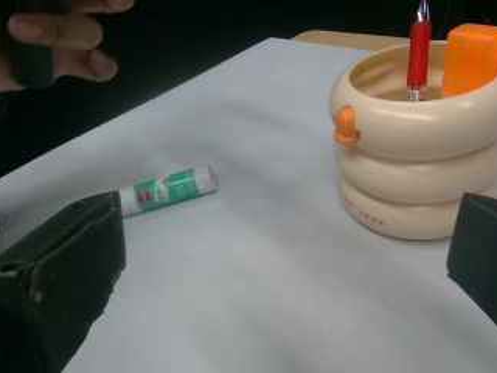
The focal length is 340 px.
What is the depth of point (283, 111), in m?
0.398
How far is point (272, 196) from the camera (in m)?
0.289
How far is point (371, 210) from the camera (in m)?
0.215
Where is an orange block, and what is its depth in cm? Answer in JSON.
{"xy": [477, 44], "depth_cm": 16.6}
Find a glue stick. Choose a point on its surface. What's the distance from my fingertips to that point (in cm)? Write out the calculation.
Where the fingertips would meet: pixel (277, 205), depth ≈ 11.2 cm
Glue stick: pixel (187, 184), depth ≈ 30.0 cm
Ahead = object depth − fingertip depth = 30.0 − 11.2 = 18.8 cm
Right of the fingertips ≈ -6.6 cm
Down from the fingertips ≈ -0.8 cm
Straight-line distance = √(ahead² + right² + down²) = √(18.8² + (-6.6)² + (-0.8)²) = 19.9 cm
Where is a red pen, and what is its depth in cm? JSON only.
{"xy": [421, 27], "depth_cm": 20.7}
